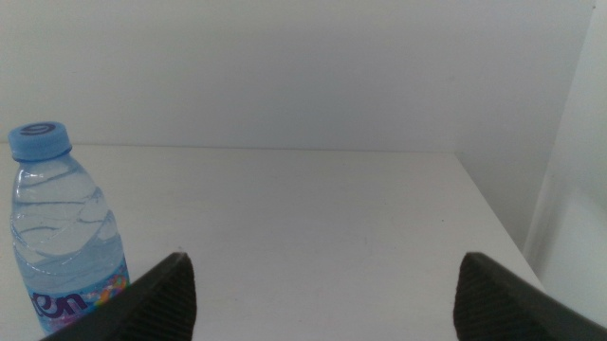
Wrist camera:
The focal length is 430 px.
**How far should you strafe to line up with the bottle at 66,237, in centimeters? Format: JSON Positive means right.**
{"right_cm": -15.5}

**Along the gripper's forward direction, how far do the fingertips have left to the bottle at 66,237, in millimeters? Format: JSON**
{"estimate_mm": 138}

